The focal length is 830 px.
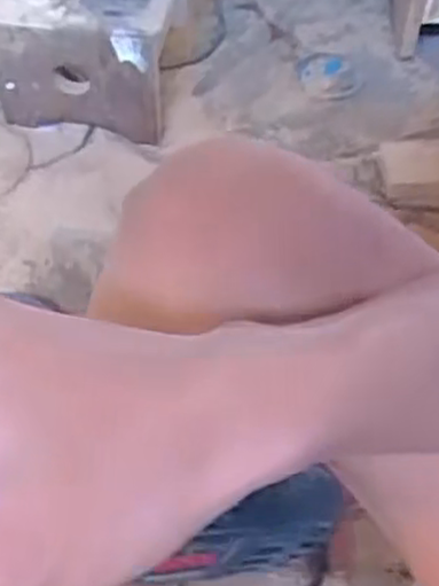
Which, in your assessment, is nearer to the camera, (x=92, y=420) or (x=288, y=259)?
(x=92, y=420)

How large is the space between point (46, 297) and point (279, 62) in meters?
0.494

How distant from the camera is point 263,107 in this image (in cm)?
113.5

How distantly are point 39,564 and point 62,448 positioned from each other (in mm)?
27

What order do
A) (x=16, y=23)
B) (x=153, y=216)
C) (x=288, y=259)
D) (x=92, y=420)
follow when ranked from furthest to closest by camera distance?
1. (x=16, y=23)
2. (x=153, y=216)
3. (x=288, y=259)
4. (x=92, y=420)

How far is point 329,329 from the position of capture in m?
0.260

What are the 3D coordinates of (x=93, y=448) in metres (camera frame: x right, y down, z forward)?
(-0.031, 0.038, 0.204)

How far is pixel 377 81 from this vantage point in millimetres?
1172

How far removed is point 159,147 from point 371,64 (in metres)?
0.332

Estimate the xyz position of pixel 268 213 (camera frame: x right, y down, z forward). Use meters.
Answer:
(0.019, -0.031, 0.322)

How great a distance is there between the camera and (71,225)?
3.309ft

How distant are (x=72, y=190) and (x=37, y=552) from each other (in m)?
0.878

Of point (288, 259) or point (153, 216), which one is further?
point (153, 216)

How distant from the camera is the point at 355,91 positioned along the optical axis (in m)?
1.163

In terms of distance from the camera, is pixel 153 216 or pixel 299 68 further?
pixel 299 68

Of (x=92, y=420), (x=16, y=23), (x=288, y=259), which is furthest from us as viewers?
(x=16, y=23)

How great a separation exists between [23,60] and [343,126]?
0.428 m

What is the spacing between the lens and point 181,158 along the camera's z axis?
0.352 m

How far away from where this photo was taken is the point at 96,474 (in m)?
0.202

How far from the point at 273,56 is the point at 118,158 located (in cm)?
30.9

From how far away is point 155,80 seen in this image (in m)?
1.032

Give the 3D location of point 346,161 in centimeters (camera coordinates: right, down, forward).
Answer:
(16.3, -17.1, 108.5)

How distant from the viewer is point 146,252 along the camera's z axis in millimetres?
367
